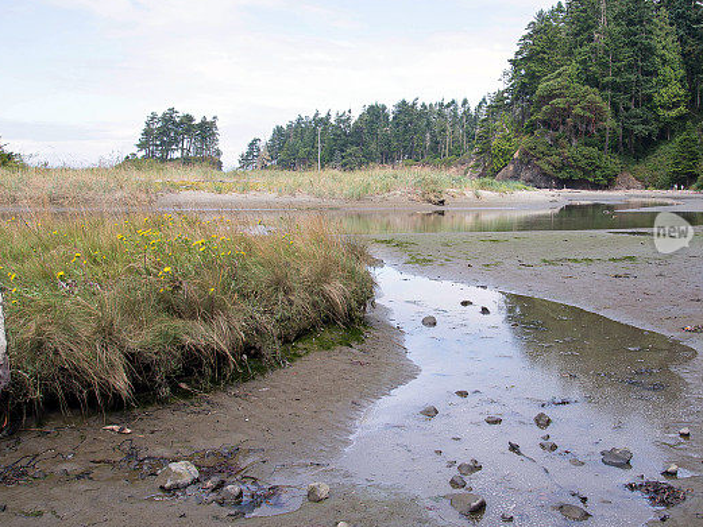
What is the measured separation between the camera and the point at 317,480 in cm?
358

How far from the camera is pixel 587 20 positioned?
209 feet

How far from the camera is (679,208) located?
27690 millimetres

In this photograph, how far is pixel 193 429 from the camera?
425 centimetres

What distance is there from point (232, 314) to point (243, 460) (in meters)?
1.78

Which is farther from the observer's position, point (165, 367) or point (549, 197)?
point (549, 197)

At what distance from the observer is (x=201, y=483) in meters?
3.51

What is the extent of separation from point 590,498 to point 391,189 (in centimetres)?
2750

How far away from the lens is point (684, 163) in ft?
161

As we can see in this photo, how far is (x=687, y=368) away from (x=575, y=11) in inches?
2879

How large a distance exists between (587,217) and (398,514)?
2311cm

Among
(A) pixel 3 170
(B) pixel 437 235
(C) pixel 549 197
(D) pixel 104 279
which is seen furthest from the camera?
(C) pixel 549 197

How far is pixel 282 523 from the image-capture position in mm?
3064

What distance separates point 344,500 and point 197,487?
902 millimetres

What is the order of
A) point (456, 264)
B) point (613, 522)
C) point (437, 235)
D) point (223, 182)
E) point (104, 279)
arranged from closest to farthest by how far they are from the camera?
1. point (613, 522)
2. point (104, 279)
3. point (456, 264)
4. point (437, 235)
5. point (223, 182)

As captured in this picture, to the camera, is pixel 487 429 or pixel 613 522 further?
pixel 487 429

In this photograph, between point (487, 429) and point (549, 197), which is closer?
point (487, 429)

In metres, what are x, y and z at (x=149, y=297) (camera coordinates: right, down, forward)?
(-1.80, 0.29, 5.13)

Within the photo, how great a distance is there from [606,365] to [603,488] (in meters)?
2.44

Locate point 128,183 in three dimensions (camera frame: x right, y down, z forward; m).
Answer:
(-9.53, -3.52, 24.44)

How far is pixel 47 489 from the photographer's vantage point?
11.4 feet

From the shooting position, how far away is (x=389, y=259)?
40.7 feet

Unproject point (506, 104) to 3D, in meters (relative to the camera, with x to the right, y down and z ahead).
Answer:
(20.45, -20.95, 67.63)
